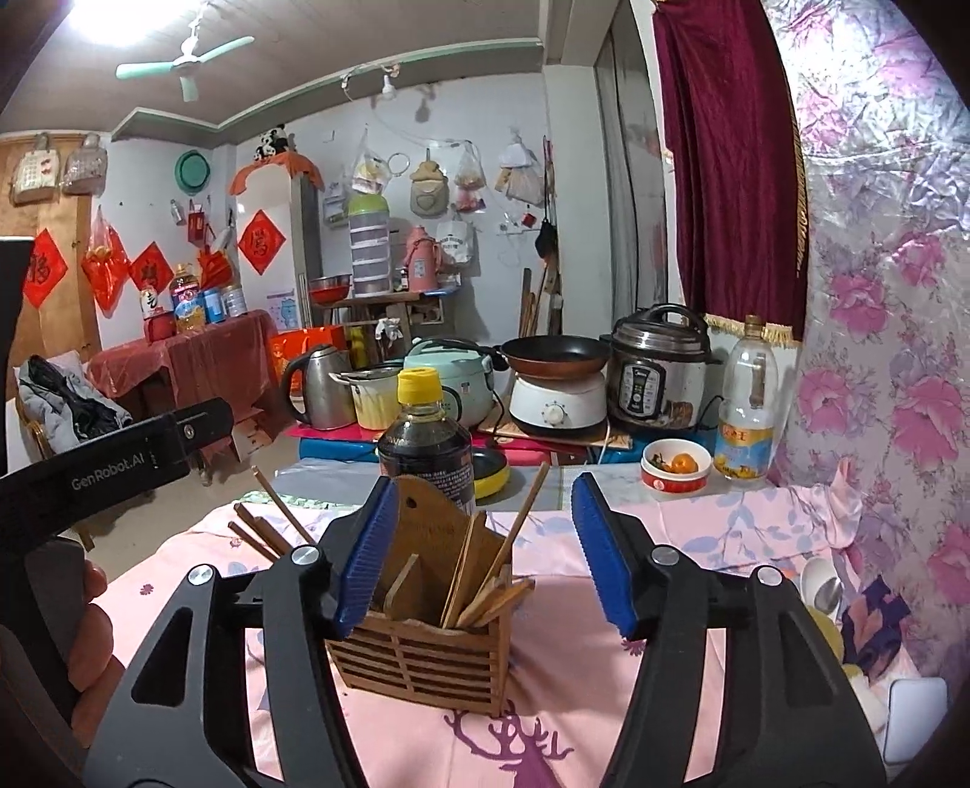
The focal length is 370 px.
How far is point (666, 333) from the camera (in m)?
0.755
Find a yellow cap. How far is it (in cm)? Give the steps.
Location: (419, 386)
Edges: (398, 386), (441, 386)
Size in pixels = 441 - 398 = 43 px
Real size ≈ 3.2 cm
Depth = focal length * real size / size in pixels = 370 * 3.2 / 43 = 27.5 cm
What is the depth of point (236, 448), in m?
1.639
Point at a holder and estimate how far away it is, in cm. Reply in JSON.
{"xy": [425, 655], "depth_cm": 20.9}
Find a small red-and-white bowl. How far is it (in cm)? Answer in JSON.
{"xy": [676, 470], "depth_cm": 53.8}
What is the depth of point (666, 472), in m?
0.500
